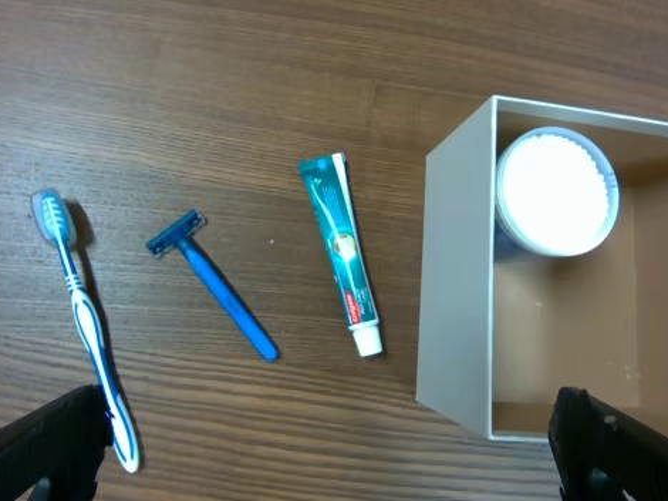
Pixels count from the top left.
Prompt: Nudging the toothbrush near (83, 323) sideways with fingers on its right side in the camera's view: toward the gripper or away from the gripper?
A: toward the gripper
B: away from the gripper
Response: B: away from the gripper

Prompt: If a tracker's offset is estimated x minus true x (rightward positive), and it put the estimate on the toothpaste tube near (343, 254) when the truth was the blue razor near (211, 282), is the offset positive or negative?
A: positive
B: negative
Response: A: positive

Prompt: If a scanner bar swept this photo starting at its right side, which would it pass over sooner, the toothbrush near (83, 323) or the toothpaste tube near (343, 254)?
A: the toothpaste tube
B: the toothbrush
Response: A: the toothpaste tube

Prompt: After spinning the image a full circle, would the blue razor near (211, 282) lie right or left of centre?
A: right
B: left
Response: B: left

